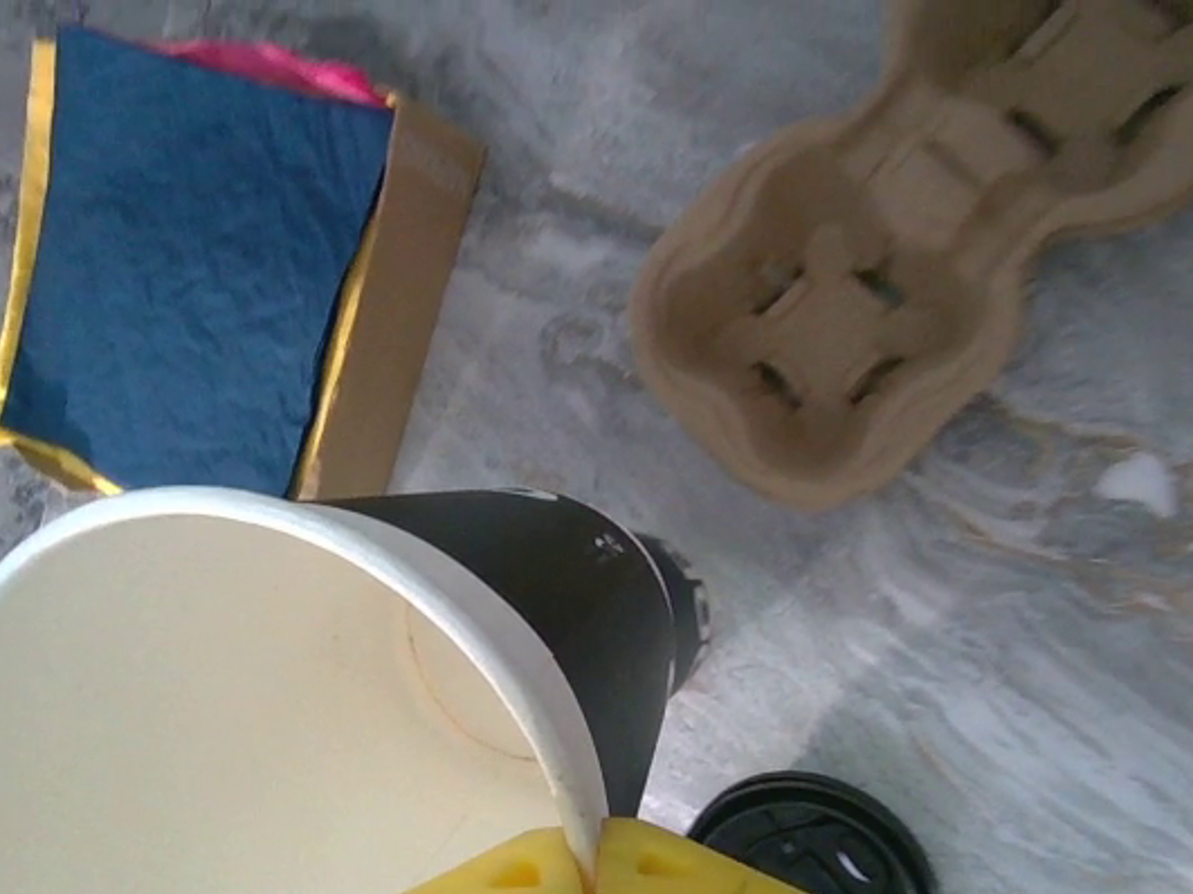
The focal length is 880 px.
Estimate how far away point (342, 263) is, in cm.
35.0
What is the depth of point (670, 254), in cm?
28.2
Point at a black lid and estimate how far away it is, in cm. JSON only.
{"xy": [807, 829], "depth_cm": 30.1}
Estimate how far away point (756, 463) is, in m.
0.274
